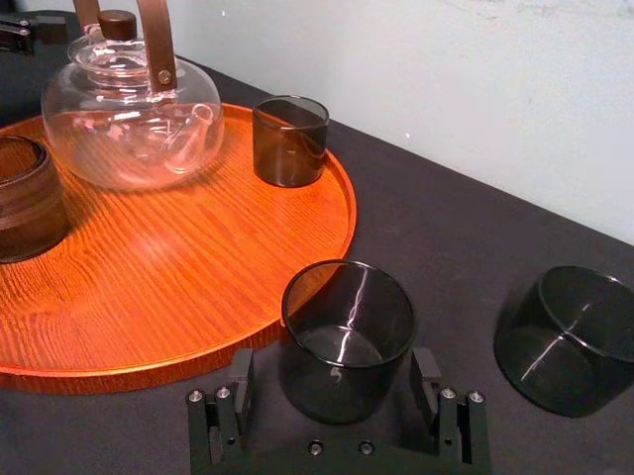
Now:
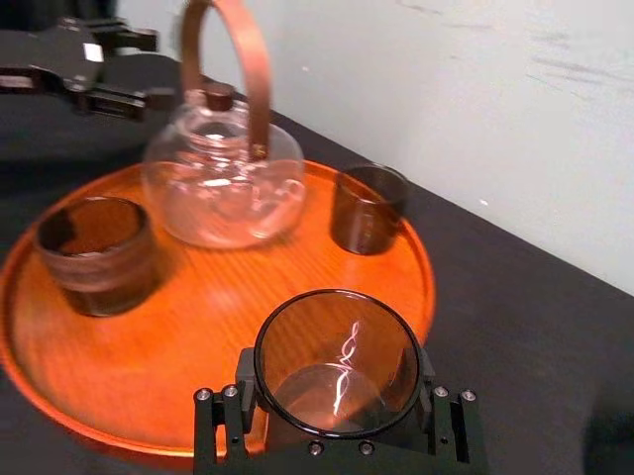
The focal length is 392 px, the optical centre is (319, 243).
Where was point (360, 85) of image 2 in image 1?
[278, 25]
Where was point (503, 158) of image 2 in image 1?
[421, 88]
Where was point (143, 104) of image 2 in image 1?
[29, 33]
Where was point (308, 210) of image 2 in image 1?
[233, 151]
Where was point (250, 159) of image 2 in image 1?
[157, 88]
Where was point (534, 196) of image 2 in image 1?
[452, 123]
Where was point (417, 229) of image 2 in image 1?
[344, 163]
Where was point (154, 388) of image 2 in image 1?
[71, 324]
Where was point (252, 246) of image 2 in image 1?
[172, 186]
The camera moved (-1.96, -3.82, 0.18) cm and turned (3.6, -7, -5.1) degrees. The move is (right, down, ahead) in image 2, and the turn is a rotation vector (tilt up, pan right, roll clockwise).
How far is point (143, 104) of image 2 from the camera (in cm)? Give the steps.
Same point in image 1: (29, 33)
Lens distortion: small
With the camera's turn undone = (29, 33) rotated by (-3.6, 7, 5.1) degrees = (121, 57)
Shift in y = 57 - 104 = -47 px
Pixels from centre = 57 - 243 = -186 px
Depth = (focal length * move down - pixels from centre * move ahead) / shift = (392 * (-3.82) - (-186) * 0.18) / (-47) = (-1497.44 - (-33.48)) / (-47) = -1463.96 / (-47) = 31.1 cm
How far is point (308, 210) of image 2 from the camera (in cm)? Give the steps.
Same point in image 1: (233, 151)
Lens distortion: small
With the camera's turn undone = (233, 151) rotated by (-3.6, 7, 5.1) degrees = (290, 173)
Shift in y = 173 - 210 = -37 px
Pixels from centre = 173 - 243 = -70 px
Depth = (focal length * move down - pixels from centre * move ahead) / shift = (392 * (-3.82) - (-70) * 0.18) / (-37) = (-1497.44 - (-12.6)) / (-37) = -1484.84 / (-37) = 40.1 cm
